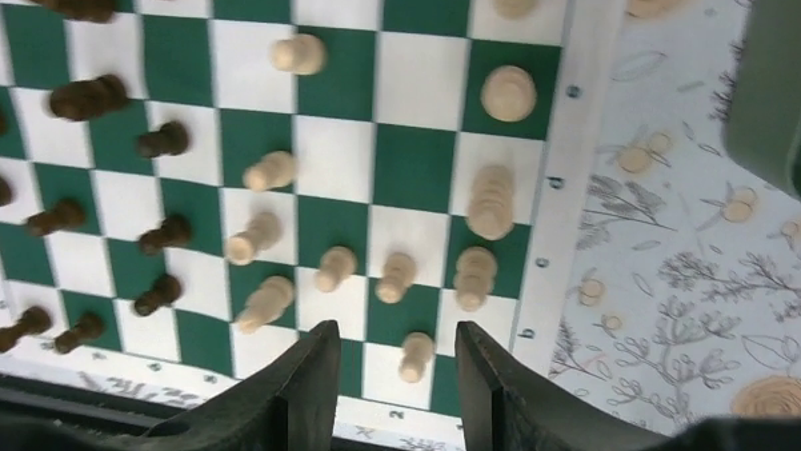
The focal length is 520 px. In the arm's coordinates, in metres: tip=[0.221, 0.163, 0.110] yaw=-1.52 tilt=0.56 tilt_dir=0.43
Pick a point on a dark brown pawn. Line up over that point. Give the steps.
Dark brown pawn: pixel (35, 322)
Going straight down, the gripper lands at: (444, 235)
Error right in the picture ≈ -0.237 m
Error up in the picture ≈ -0.062 m
Picture right, in the arm's axes = (cos(yaw), sin(yaw)) = (cos(-1.52), sin(-1.52)) = (0.051, -0.999)
Picture up, in the arm's axes = (-sin(yaw), cos(yaw)) = (0.999, 0.051)
Move = error right × picture right + error up × picture up = -0.237 × (0.051, -0.999) + (-0.062) × (0.999, 0.051) = (-0.074, 0.234) m
New position = tip + move = (0.221, 0.163) + (-0.074, 0.234) = (0.147, 0.397) m
Distance to move = √((-0.074)² + 0.234²) = 0.245 m
Lined up to begin with (within 0.02 m)? 0.245 ≥ 0.02, so no
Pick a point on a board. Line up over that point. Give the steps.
Board: pixel (389, 135)
Going straight down, the gripper lands at: (444, 235)
Error right in the picture ≈ -0.025 m
Error up in the picture ≈ 0.045 m
Picture right, in the arm's axes = (cos(yaw), sin(yaw)) = (cos(-1.52), sin(-1.52)) = (0.051, -0.999)
Picture up, in the arm's axes = (-sin(yaw), cos(yaw)) = (0.999, 0.051)
Move = error right × picture right + error up × picture up = -0.025 × (0.051, -0.999) + 0.045 × (0.999, 0.051) = (0.044, 0.027) m
New position = tip + move = (0.221, 0.163) + (0.044, 0.027) = (0.265, 0.190) m
Distance to move = √(0.044² + 0.027²) = 0.052 m
Lined up to begin with (within 0.02 m)? 0.052 ≥ 0.02, so no
